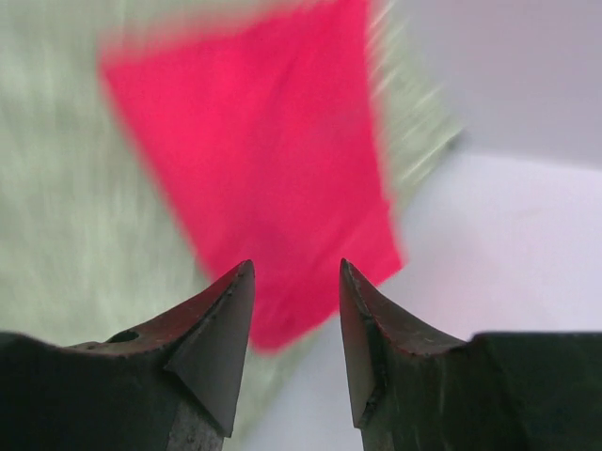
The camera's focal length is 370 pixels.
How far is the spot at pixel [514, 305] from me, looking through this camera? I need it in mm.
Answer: 316 mm
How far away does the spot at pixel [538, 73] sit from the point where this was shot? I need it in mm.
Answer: 299 mm
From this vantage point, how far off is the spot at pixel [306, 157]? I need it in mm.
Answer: 266 mm
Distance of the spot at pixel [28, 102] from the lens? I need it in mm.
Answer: 197 mm
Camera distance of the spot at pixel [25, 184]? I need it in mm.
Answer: 207 mm
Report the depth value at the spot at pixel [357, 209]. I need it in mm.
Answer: 311 mm
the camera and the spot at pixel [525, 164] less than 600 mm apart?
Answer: yes
